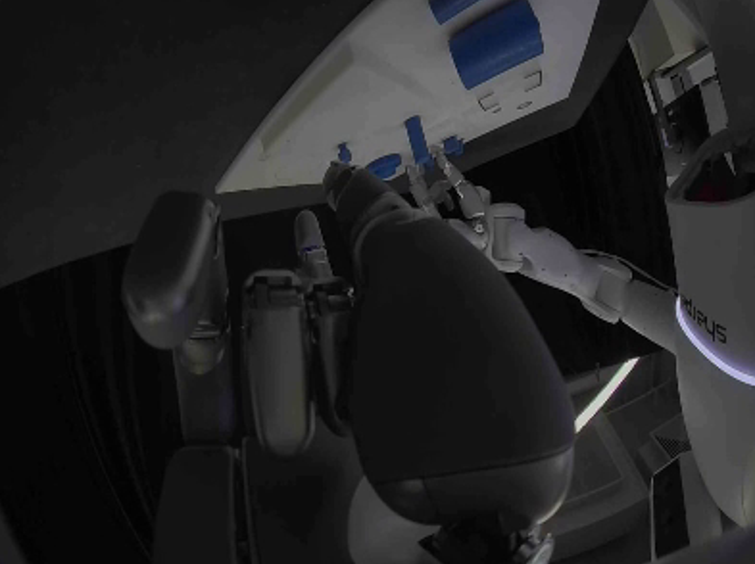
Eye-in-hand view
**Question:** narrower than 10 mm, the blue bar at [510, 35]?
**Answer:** No.

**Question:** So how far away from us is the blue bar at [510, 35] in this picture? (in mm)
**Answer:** Approx. 123 mm.

